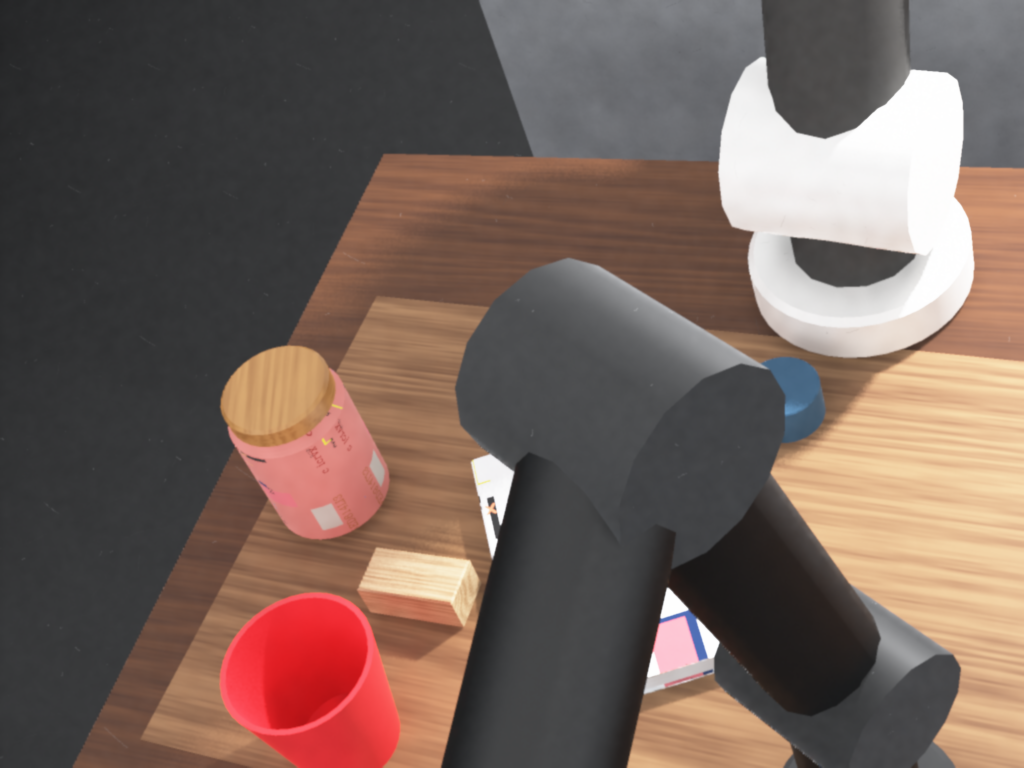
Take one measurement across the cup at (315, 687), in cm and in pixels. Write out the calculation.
True span ~ 8.0 cm
Endpoints: (232, 714), (382, 667)
Span in pixels = sqrt((382 - 232)**2 + (714 - 667)**2) = 157 px
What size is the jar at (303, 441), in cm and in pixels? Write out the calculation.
True span ~ 12.0 cm
Endpoints: (256, 355), (352, 529)
Span in pixels = sqrt((352 - 256)**2 + (529 - 355)**2) = 199 px
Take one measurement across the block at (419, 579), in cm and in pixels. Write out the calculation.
True span ~ 3.6 cm
Endpoints: (414, 618), (424, 554)
Span in pixels = sqrt((424 - 414)**2 + (618 - 554)**2) = 65 px
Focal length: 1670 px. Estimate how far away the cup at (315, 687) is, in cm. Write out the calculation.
Depth = focal length * true span / span in pixels = 1670 * 8.0 / 157 = 85.1 cm
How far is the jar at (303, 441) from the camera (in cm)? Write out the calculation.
Depth = focal length * true span / span in pixels = 1670 * 12.0 / 199 = 100.7 cm
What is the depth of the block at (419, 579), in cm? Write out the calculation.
Depth = focal length * true span / span in pixels = 1670 * 3.6 / 65 = 92.5 cm
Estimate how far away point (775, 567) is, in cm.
56.3
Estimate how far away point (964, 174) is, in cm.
106.6
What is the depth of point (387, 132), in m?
2.538
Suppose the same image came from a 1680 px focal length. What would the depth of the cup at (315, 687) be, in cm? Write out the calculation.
Depth = focal length * true span / span in pixels = 1680 * 8.0 / 157 = 85.6 cm
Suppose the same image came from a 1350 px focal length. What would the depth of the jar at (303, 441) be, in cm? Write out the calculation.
Depth = focal length * true span / span in pixels = 1350 * 12.0 / 199 = 81.4 cm
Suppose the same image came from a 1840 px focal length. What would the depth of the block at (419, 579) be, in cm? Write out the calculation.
Depth = focal length * true span / span in pixels = 1840 * 3.6 / 65 = 101.9 cm
